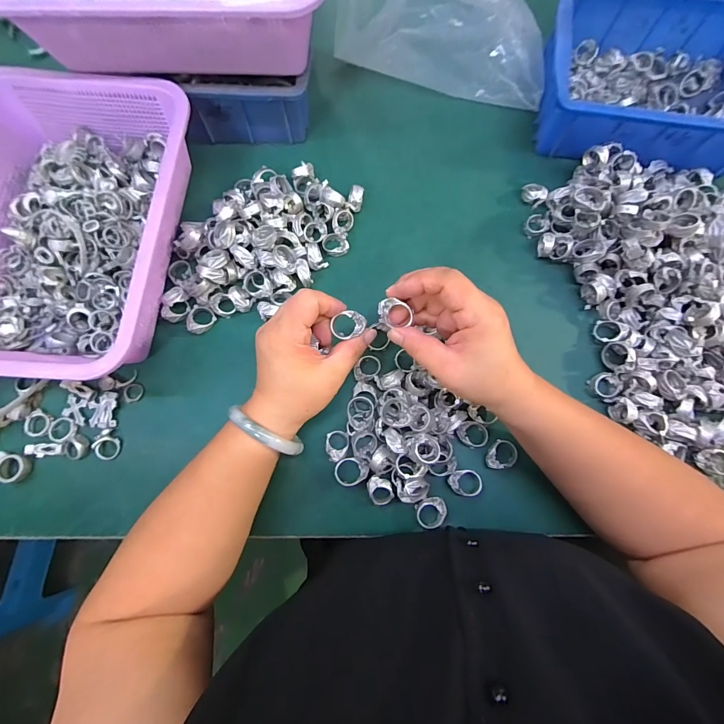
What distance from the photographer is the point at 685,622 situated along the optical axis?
0.631ft

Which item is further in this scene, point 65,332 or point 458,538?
point 65,332

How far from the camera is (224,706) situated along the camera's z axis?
0.611 ft

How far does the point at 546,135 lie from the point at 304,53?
275mm

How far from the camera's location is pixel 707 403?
332mm

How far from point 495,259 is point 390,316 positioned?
0.181 meters

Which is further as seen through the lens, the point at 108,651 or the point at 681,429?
the point at 681,429

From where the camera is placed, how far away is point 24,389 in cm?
34.8

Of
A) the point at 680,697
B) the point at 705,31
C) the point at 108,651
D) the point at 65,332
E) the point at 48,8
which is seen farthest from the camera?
the point at 705,31

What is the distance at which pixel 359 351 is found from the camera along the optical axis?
0.926 ft

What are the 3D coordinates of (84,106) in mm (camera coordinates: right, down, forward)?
(-297, -274, 373)

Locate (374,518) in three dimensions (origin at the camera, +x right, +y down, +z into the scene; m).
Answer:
(0.011, 0.147, 0.326)

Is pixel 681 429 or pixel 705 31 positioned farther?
pixel 705 31

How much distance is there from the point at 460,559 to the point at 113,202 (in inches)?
17.90

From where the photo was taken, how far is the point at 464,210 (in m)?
0.405

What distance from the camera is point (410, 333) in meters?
0.266

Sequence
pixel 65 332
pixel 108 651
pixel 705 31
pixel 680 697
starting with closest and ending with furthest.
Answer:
pixel 680 697 < pixel 108 651 < pixel 65 332 < pixel 705 31

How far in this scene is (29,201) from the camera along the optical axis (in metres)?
0.361

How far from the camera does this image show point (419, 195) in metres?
0.412

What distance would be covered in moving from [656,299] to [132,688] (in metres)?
0.526

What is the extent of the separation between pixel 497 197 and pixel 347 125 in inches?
8.08

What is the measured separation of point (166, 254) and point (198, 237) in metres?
0.044

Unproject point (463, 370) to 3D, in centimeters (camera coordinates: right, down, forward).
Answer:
(7.3, 0.6, 25.0)
